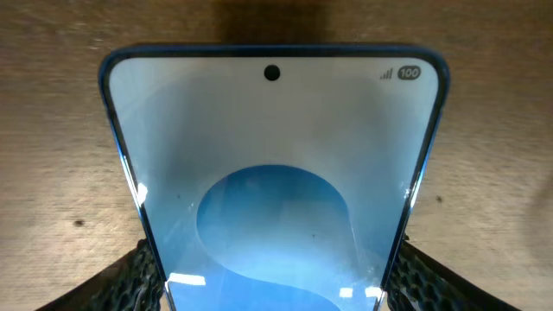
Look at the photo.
Query: What about the phone at x=275, y=135, within 0.077 m of the jaw tips?
Result: yes
